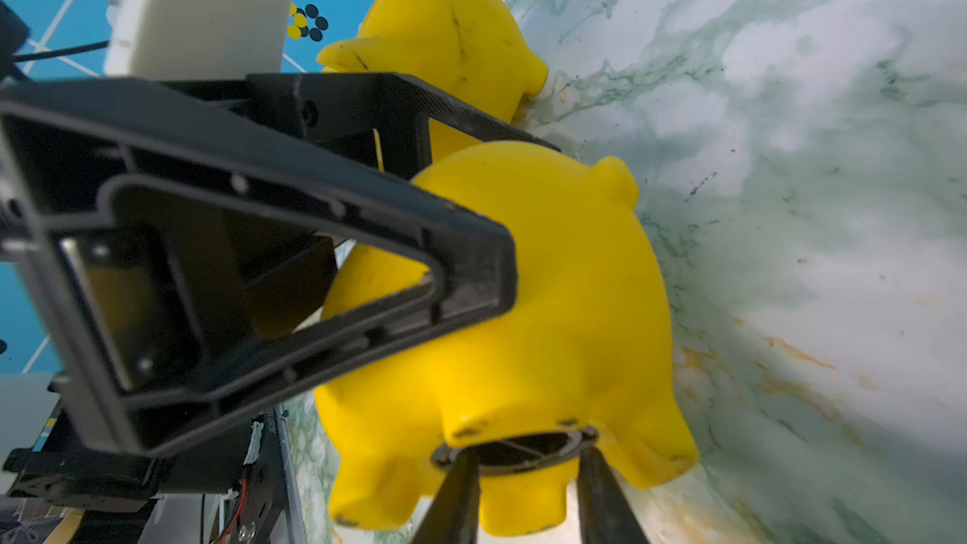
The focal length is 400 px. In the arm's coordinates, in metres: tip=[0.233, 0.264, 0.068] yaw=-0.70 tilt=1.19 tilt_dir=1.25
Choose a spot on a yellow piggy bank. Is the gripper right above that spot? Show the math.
Yellow piggy bank: pixel (552, 375)
Where the gripper would land: (519, 470)
Gap right in the image: about 0.022 m
Gap up in the image: about 0.014 m
Image right, in the arm's axes = (cos(yaw), sin(yaw)) = (cos(-0.70), sin(-0.70)) = (0.765, -0.644)
Image up, in the arm's axes = (-sin(yaw), cos(yaw)) = (0.644, 0.765)
Move = gap right * image right + gap up * image up = 0.022 * (0.765, -0.644) + 0.014 * (0.644, 0.765) = (0.026, -0.003) m
Goal = tip + move = (0.233, 0.264) + (0.026, -0.003) = (0.259, 0.261) m
Length of the move = sqrt(0.026^2 + (-0.003)^2) = 0.026 m
Lined up (within 0.02 m)? 0.026 >= 0.02, so no
